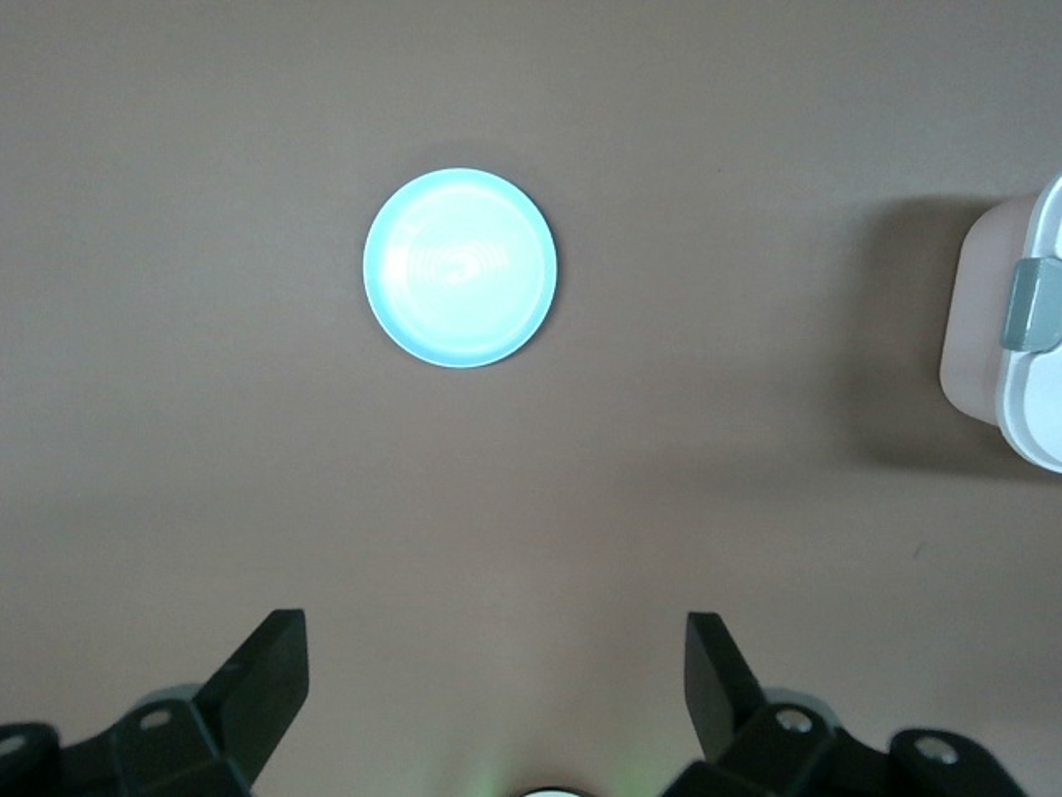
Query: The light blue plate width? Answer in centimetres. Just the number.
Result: 18.7
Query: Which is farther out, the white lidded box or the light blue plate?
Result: light blue plate
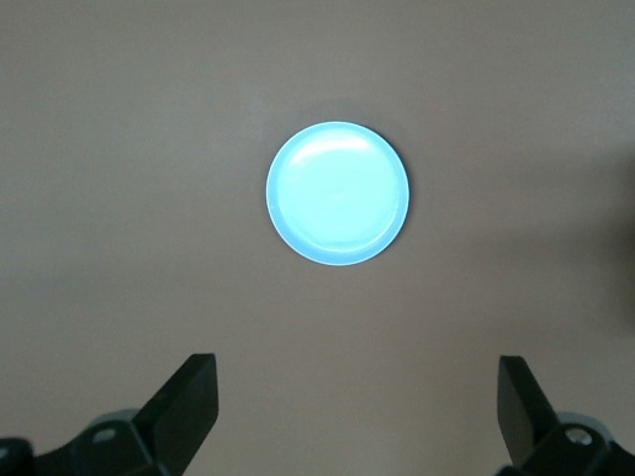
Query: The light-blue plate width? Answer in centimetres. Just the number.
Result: 18.8
